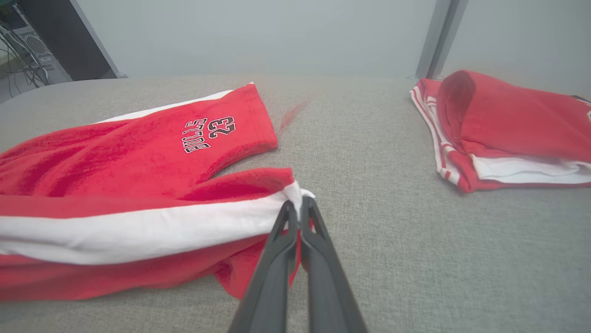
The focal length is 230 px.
* **the spot at <401, 33> distance to camera:** 53.9 cm.
* **which nearer the spot at <488, 240> or the spot at <504, 140>:** The spot at <488, 240>.
* **depth of the spot at <428, 238>:** 17.2 cm.
* **straight-line distance the spot at <137, 271> to the spot at <401, 33>:** 67.8 cm.
* **est. distance the spot at <488, 240> to the spot at <428, 238>:** 4.4 cm.
